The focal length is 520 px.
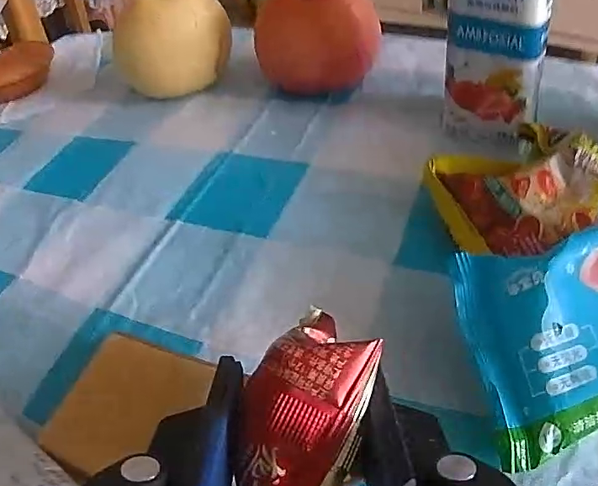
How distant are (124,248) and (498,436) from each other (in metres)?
0.176

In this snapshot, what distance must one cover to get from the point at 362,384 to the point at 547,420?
2.93 inches

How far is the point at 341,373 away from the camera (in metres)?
0.096

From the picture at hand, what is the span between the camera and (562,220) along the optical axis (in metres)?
0.175

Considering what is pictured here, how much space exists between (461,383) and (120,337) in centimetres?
12.3

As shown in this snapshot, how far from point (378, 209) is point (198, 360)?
0.345 ft

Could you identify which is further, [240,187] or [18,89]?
[18,89]

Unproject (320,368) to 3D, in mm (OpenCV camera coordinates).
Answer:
(4, 24, 97)

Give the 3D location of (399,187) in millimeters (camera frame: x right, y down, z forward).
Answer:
(47, -26, 237)

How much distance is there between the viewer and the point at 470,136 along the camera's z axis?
0.836ft

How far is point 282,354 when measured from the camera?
0.101m

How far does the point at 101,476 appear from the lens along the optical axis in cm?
7.3

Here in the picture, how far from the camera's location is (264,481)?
87 mm

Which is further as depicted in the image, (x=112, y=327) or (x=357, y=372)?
(x=112, y=327)

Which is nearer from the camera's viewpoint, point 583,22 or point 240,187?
point 240,187

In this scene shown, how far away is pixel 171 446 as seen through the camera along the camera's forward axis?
0.084 metres

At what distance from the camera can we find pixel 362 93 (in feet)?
0.993

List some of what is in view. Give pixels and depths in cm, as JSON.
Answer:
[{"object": "milk bottle", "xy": [500, 3], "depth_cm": 20.0}, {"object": "tan card", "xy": [130, 398], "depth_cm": 16.2}, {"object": "apple", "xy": [320, 33], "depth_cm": 27.3}, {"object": "crumpled red foil wrapper", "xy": [307, 424], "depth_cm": 9.1}, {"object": "yellow-red snack wrapper", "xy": [534, 197], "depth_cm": 18.4}]
